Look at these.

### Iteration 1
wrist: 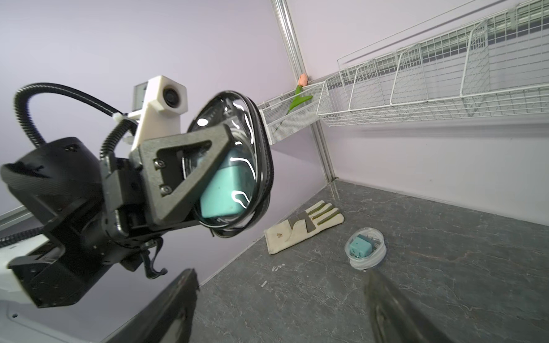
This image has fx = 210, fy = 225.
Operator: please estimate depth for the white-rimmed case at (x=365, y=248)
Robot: The range from the camera to the white-rimmed case at (x=365, y=248) is 49.5 cm.

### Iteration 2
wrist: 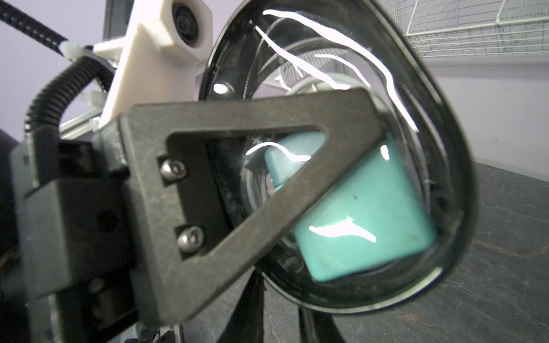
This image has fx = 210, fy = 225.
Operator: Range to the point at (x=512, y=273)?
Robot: The point at (x=512, y=273) sits 30.9 cm from the camera.
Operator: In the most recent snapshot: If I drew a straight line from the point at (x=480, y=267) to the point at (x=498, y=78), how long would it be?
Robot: The vector from the point at (x=480, y=267) to the point at (x=498, y=78) has a length of 32.6 cm.
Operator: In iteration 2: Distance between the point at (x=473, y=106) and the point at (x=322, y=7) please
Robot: In the real scene, the point at (x=473, y=106) and the point at (x=322, y=7) are separated by 55.8 cm, point to point.
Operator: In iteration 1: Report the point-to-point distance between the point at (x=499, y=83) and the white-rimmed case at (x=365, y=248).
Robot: The distance of the point at (x=499, y=83) from the white-rimmed case at (x=365, y=248) is about 40.3 cm.
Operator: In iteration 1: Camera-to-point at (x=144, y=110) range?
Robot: Seen from the camera, the point at (x=144, y=110) lies at a depth of 18.8 cm.
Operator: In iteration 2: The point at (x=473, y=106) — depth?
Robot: The scene depth at the point at (x=473, y=106) is 43.4 cm.
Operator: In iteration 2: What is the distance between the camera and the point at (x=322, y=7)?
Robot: Seen from the camera, the point at (x=322, y=7) lies at a depth of 6.6 cm.
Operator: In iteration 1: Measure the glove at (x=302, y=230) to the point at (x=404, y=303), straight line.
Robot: Measured point to point, the glove at (x=302, y=230) and the point at (x=404, y=303) are 61.5 cm apart.
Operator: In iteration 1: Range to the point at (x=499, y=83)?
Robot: Seen from the camera, the point at (x=499, y=83) lies at a depth of 37.8 cm.
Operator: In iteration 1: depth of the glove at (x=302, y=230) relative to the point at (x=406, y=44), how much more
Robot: The glove at (x=302, y=230) is more remote from the camera than the point at (x=406, y=44) by 20.4 cm.
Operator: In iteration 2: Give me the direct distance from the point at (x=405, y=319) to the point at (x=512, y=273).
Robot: Between the point at (x=405, y=319) and the point at (x=512, y=273), the distance is 17.2 cm.
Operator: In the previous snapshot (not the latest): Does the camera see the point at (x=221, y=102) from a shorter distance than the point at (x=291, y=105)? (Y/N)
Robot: Y
